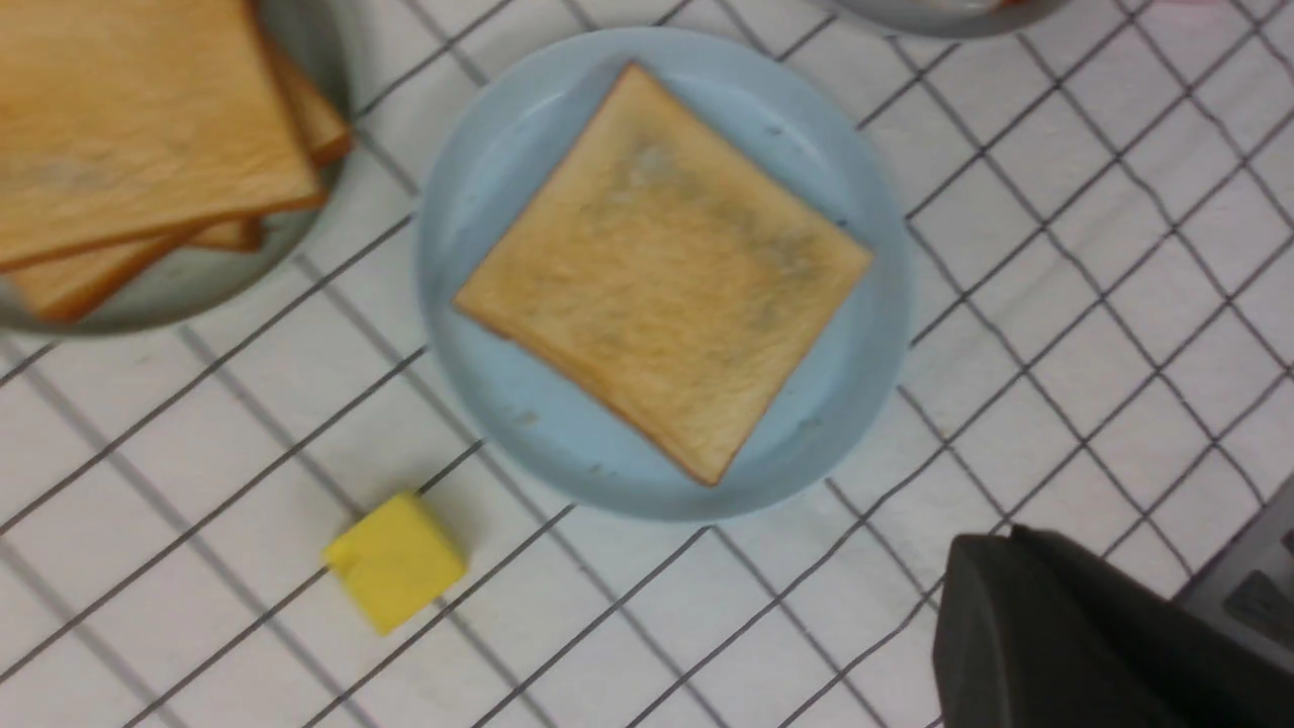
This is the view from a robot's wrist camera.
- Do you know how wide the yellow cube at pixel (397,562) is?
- 3.6 centimeters
